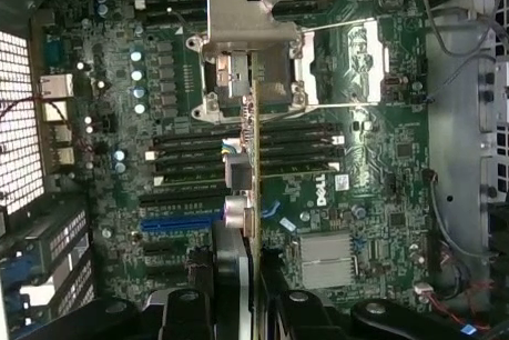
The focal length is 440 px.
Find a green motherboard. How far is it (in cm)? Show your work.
Position in the image: (343, 162)
Edges: (48, 132), (427, 132)
Apparent span = 427 − 48 = 379 px
Actual span ≈ 30.6 cm
Distance from the camera = focal length × actual span ÷ apparent span = 440 × 30.6 ÷ 379 = 35.5 cm
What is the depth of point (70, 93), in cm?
31.9
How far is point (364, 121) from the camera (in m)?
0.355
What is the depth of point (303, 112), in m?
0.352
